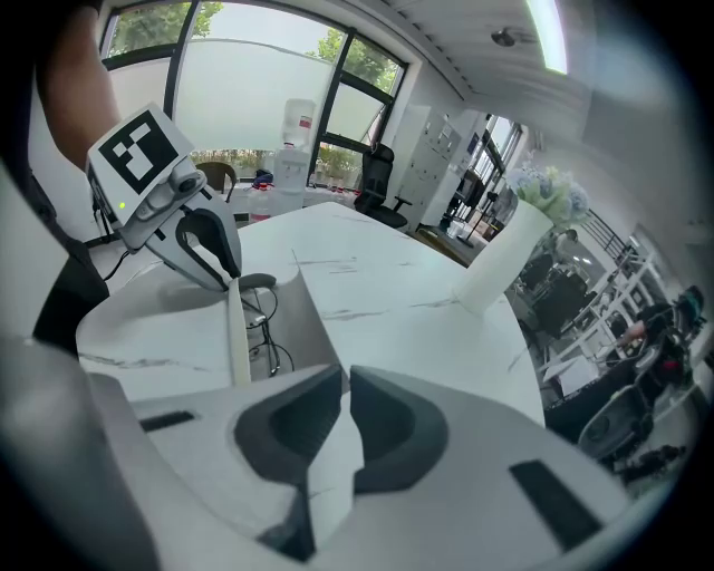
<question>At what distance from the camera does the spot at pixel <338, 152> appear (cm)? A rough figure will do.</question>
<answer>~208 centimetres</answer>
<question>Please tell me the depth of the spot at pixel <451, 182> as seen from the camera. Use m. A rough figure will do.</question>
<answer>~2.34 metres</answer>
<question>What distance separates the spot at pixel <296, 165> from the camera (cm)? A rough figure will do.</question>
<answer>~138 centimetres</answer>
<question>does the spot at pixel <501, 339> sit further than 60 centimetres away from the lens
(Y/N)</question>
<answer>N</answer>
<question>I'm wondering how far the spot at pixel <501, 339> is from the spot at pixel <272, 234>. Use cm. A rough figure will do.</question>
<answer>~52 centimetres</answer>
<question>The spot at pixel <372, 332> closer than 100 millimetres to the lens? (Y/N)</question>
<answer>N</answer>
